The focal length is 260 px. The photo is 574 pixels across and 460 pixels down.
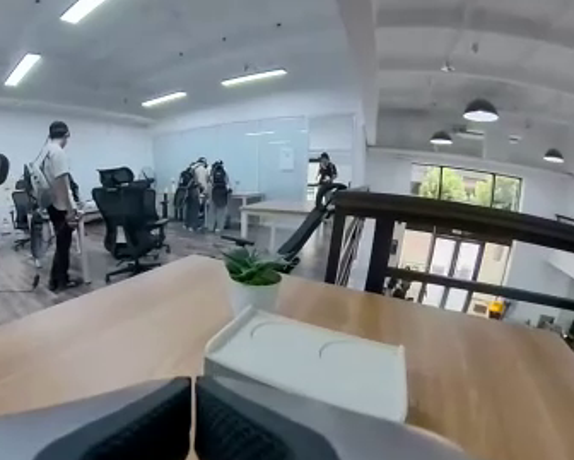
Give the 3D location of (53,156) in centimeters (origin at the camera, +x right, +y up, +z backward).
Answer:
(-188.8, 69.5, -154.0)

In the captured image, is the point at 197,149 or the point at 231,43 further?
the point at 197,149

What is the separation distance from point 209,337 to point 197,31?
4.656 m

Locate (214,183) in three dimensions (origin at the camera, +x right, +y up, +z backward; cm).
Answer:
(-124.8, 84.0, -445.2)

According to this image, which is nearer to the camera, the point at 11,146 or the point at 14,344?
the point at 14,344

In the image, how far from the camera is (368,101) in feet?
11.335

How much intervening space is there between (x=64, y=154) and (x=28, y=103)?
3530 millimetres

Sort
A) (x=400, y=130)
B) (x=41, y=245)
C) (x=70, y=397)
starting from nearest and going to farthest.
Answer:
1. (x=70, y=397)
2. (x=41, y=245)
3. (x=400, y=130)

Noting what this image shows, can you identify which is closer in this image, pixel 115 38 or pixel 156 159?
pixel 115 38

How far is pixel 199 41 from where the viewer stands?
373.7cm

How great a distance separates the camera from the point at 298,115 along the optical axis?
496.0 centimetres

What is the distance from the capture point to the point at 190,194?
438.9 cm

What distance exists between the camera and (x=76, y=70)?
3431 millimetres

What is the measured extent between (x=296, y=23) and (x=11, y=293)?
5.194 metres

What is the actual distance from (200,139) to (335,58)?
3098 millimetres

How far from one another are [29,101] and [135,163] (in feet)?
8.801

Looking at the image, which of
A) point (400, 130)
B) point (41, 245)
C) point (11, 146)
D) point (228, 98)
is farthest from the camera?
point (400, 130)

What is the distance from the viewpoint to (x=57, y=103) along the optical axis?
3471 millimetres

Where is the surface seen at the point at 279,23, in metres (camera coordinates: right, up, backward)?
(0.110, 3.159, -3.551)

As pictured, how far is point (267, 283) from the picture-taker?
0.502m

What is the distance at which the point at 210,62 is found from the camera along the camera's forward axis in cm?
445.8

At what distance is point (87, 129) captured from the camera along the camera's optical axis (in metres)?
4.116

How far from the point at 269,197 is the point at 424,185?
3.523m
